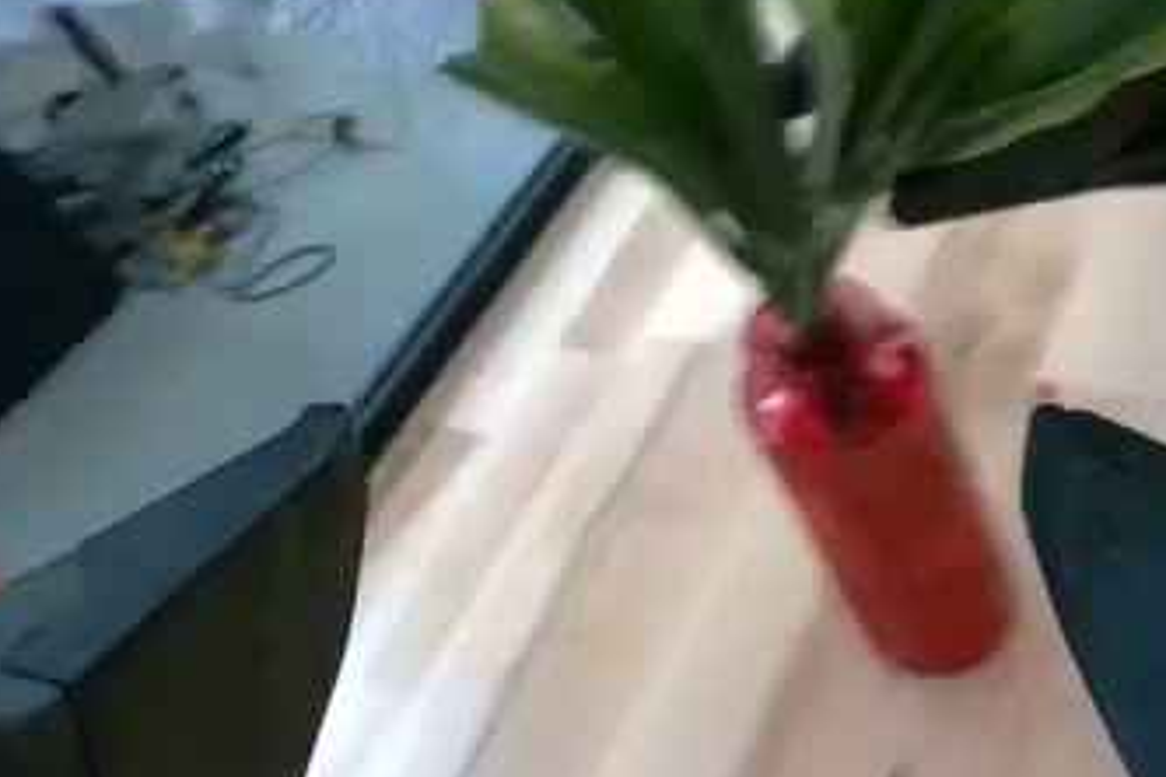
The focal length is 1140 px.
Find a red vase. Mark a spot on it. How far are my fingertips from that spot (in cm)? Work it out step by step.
Where the fingertips would meet: pixel (703, 453), depth ≈ 11.0 cm
Red vase: pixel (842, 390), depth ≈ 28.1 cm
Ahead = object depth − fingertip depth = 28.1 − 11.0 = 17.1 cm
Right of the fingertips ≈ 5.0 cm
Down from the fingertips ≈ 1.4 cm
Total distance = √(ahead² + right² + down²) = √(17.1² + 5.0² + 1.4²) = 17.9 cm
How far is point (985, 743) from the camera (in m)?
0.320
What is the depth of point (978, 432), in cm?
39.7
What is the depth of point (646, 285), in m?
0.533
